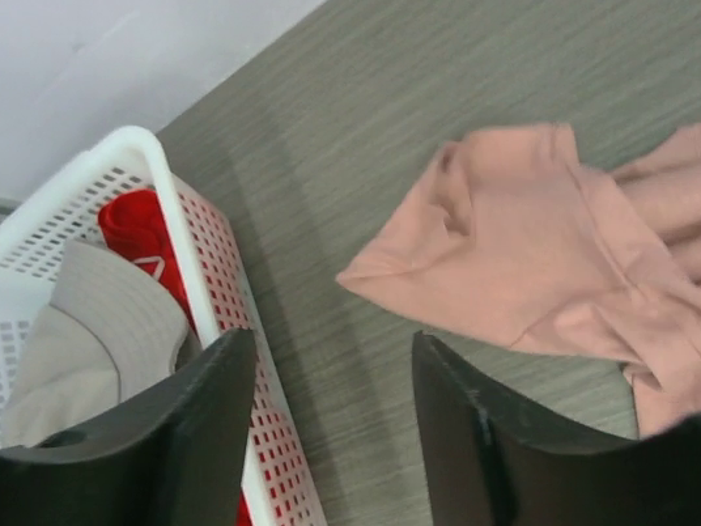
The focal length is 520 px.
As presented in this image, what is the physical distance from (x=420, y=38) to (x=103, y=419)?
1.141 feet

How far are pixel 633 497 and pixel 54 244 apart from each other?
0.458 meters

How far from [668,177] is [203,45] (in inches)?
13.25

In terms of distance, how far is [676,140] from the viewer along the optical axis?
284mm

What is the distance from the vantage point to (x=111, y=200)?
0.369 metres

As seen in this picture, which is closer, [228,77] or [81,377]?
[81,377]

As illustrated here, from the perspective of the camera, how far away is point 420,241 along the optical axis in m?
0.330

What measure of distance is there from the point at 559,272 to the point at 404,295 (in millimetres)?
96

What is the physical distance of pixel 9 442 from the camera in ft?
0.996

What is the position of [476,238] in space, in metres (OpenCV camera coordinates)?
(0.075, -0.014, 0.308)

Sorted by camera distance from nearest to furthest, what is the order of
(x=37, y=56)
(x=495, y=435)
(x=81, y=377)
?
(x=495, y=435) < (x=81, y=377) < (x=37, y=56)

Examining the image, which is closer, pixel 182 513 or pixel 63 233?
pixel 182 513

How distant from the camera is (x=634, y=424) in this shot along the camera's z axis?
279mm

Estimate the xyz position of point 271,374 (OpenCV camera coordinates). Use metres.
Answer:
(-0.057, 0.080, 0.365)

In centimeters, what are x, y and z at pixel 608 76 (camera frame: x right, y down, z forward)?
(15.2, -11.0, 30.5)

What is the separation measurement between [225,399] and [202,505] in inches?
0.88

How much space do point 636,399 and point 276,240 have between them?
264mm

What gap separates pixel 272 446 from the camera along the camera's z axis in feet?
1.025

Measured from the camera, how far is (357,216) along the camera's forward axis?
0.372 meters

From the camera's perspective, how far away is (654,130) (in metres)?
0.291

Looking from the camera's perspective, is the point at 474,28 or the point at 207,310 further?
the point at 474,28

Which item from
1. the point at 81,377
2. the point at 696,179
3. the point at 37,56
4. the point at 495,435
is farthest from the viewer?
the point at 37,56

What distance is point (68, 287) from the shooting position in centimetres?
34.9
